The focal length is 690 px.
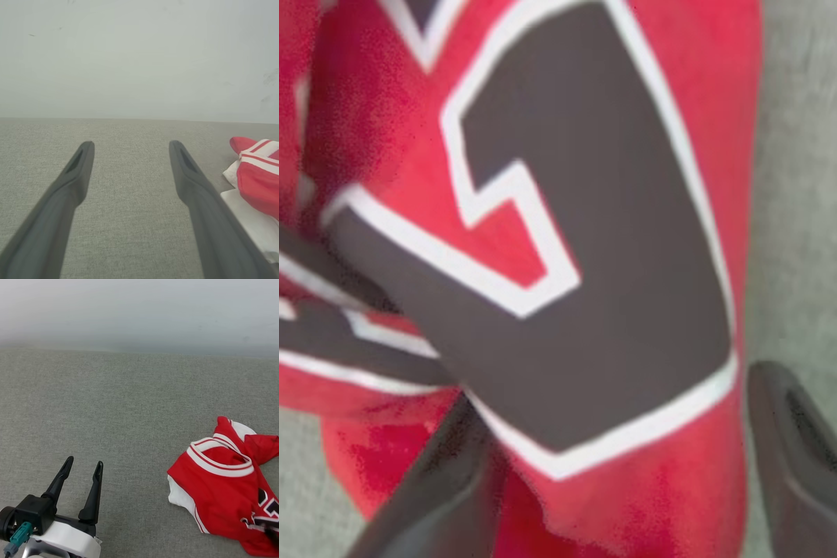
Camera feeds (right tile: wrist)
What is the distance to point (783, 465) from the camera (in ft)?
0.267

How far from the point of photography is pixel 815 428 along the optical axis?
87mm

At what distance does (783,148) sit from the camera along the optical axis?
0.115 metres

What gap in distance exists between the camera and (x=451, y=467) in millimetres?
87

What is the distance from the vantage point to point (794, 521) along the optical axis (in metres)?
0.077

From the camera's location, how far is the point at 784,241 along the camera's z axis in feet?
0.374

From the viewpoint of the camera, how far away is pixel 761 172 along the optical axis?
0.380 ft

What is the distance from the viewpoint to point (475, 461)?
0.089 meters

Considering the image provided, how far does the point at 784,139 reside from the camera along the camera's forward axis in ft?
0.378
